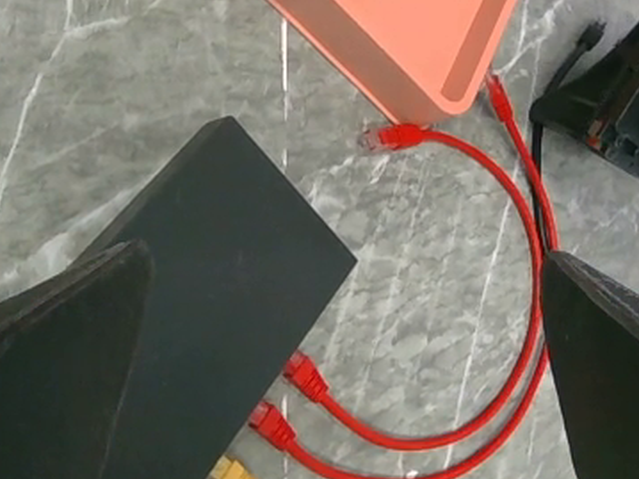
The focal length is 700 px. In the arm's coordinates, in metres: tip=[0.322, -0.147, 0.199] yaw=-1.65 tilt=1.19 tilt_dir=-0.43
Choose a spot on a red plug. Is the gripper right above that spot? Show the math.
Red plug: at (303, 371)
Spot straight below the gripper: (69, 278)
Gap right in the picture ~ 0.111 m
Gap up in the picture ~ -0.041 m
Picture right, in the arm's axes = (cos(yaw), sin(yaw)) = (cos(-1.65), sin(-1.65)) = (-0.079, -0.997)
Picture up, in the arm's axes = (-sin(yaw), cos(yaw)) = (0.997, -0.079)
Move = gap right * picture right + gap up * picture up = 0.111 * (-0.079, -0.997) + (-0.041) * (0.997, -0.079) = (-0.050, -0.107) m
Target = tip + move = (0.322, -0.147) + (-0.050, -0.107) = (0.272, -0.254) m
Length of the move = sqrt((-0.050)**2 + (-0.107)**2) = 0.118 m
Lined up (within 0.02 m)? 0.118 >= 0.02, so no
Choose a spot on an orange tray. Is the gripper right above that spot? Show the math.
Orange tray: at (410, 22)
Spot straight below the gripper: (69, 278)
Gap right in the picture ~ 0.170 m
Gap up in the picture ~ 0.153 m
Picture right, in the arm's axes = (cos(yaw), sin(yaw)) = (cos(-1.65), sin(-1.65)) = (-0.079, -0.997)
Picture up, in the arm's axes = (-sin(yaw), cos(yaw)) = (0.997, -0.079)
Move = gap right * picture right + gap up * picture up = 0.170 * (-0.079, -0.997) + 0.153 * (0.997, -0.079) = (0.139, -0.182) m
Target = tip + move = (0.322, -0.147) + (0.139, -0.182) = (0.461, -0.329) m
Length of the move = sqrt(0.139**2 + (-0.182)**2) = 0.229 m
Lined up (within 0.02 m)? 0.229 >= 0.02, so no
